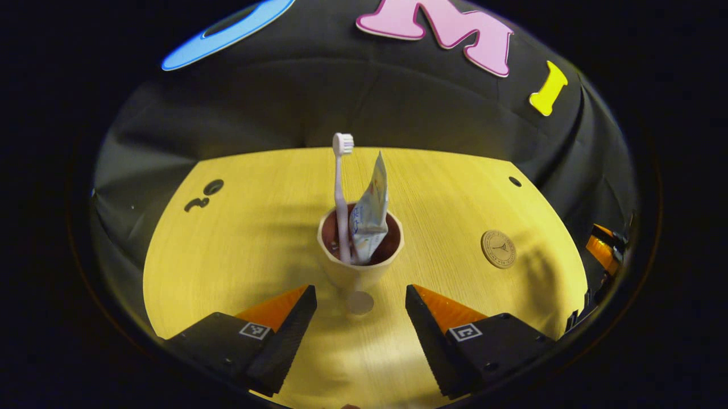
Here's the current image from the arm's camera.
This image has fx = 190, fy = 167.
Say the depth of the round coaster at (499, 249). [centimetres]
26.0

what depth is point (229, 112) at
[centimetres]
24.3

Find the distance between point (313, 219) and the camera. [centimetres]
27.5

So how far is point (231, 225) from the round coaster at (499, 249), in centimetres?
47.4

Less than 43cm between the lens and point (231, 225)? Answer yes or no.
Yes.

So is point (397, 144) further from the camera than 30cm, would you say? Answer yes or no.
Yes.

